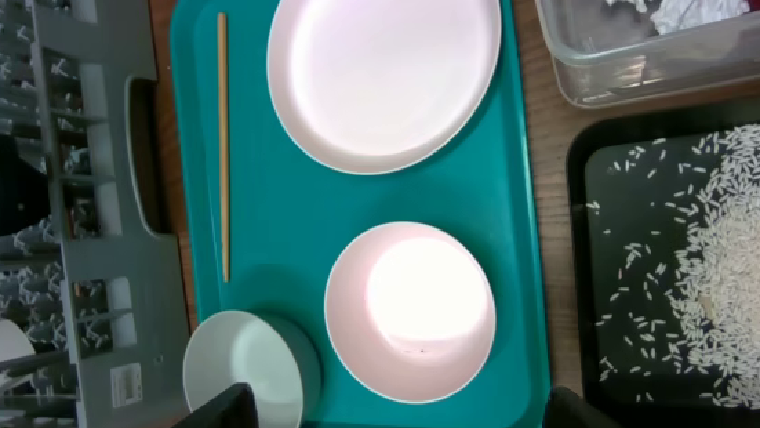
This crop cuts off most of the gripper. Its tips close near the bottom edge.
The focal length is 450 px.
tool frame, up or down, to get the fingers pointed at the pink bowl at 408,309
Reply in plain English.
Go down.
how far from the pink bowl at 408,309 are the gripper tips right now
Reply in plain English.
Looks like 24.1 centimetres.
